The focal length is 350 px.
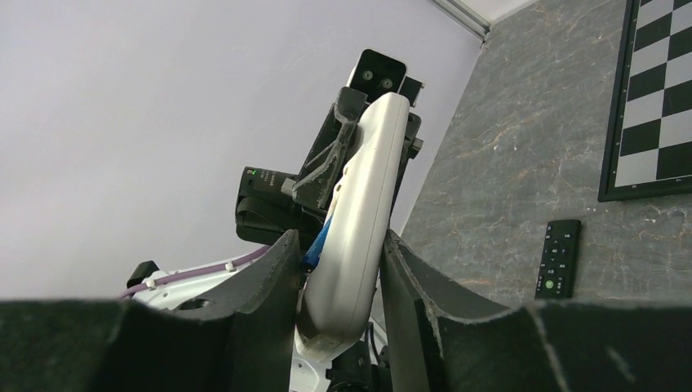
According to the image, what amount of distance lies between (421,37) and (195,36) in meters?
0.496

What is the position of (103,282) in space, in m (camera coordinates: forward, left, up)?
(0.673, 0.464, -0.163)

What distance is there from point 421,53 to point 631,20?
1.459ft

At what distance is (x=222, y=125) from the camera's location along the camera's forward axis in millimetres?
715

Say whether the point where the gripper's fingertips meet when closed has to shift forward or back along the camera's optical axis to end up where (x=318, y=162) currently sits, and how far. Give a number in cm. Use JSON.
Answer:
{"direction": "forward", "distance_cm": 8.0}

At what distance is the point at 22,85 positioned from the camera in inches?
24.36

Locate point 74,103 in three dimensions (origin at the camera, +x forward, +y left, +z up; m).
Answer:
(0.641, 0.495, 0.172)

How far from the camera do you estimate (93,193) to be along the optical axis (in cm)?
65.7

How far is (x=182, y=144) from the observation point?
696mm

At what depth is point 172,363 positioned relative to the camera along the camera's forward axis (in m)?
0.044

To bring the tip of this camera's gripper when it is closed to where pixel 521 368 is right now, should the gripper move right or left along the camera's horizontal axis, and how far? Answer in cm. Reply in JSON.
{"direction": "right", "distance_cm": 2.0}

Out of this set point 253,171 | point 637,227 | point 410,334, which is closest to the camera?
point 410,334

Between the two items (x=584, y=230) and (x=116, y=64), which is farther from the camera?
(x=116, y=64)

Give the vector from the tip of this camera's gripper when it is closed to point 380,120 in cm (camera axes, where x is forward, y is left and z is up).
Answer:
(1.9, -1.9, 5.3)

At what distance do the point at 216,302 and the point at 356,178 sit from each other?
3.47 inches

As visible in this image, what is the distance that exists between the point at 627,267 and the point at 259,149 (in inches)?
24.67

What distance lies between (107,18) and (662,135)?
0.856m

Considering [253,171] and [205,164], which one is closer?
[253,171]

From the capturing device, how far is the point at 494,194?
55.6 cm

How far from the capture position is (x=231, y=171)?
72.6 centimetres

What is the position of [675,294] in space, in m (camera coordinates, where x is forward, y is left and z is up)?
(0.302, -0.286, -0.084)

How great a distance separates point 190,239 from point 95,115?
11.39 inches

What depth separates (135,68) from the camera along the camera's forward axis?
0.664 m

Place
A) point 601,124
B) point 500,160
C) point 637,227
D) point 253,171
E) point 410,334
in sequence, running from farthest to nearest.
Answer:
point 500,160, point 601,124, point 637,227, point 253,171, point 410,334

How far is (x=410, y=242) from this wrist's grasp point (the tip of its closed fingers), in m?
0.592

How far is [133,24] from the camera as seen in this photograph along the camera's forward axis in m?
0.659
